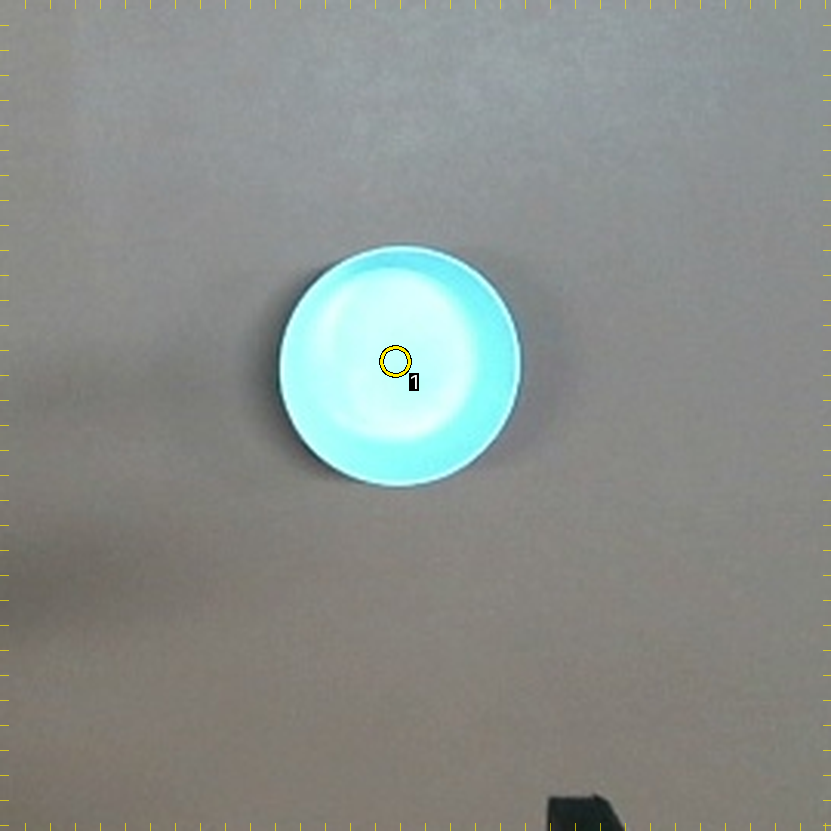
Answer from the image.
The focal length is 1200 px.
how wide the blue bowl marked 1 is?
123 mm
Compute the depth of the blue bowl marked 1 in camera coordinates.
620 mm
